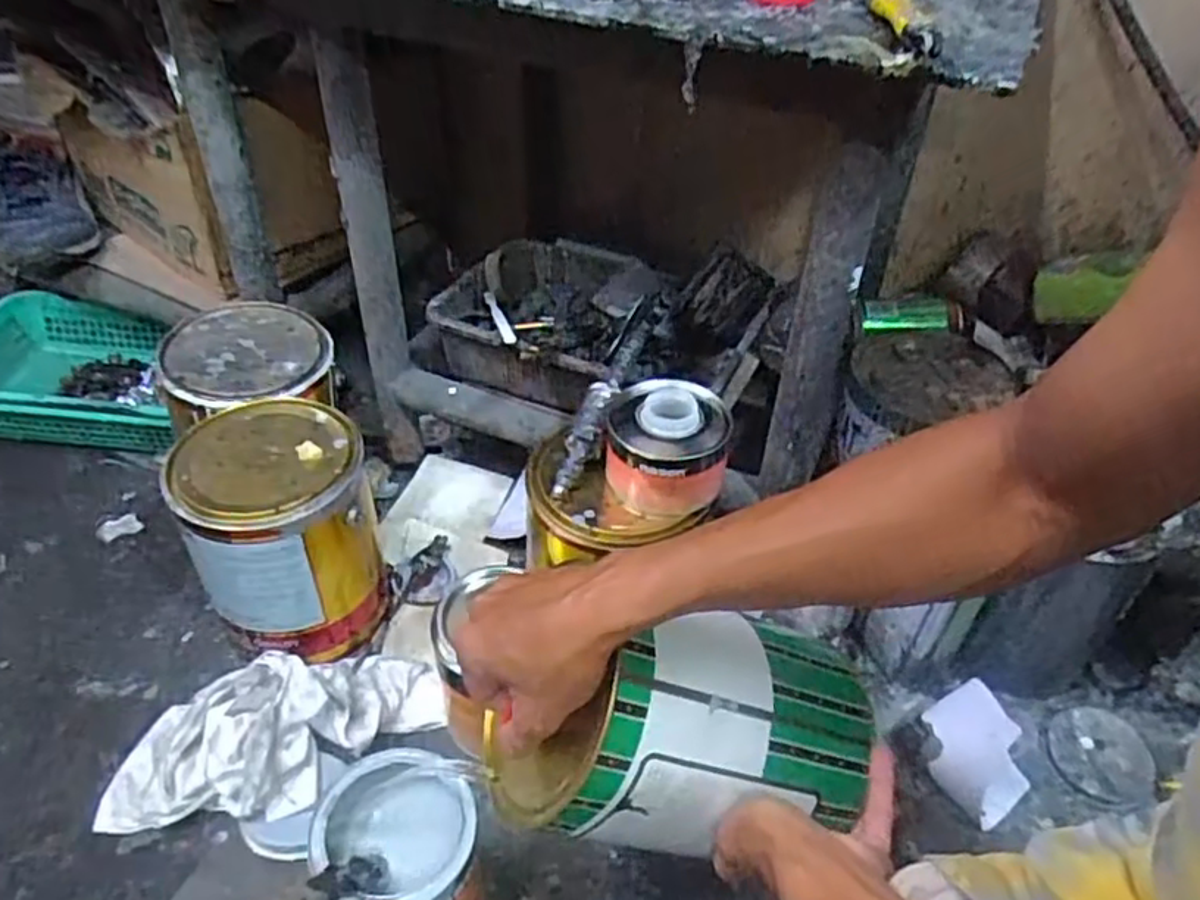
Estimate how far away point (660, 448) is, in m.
0.661
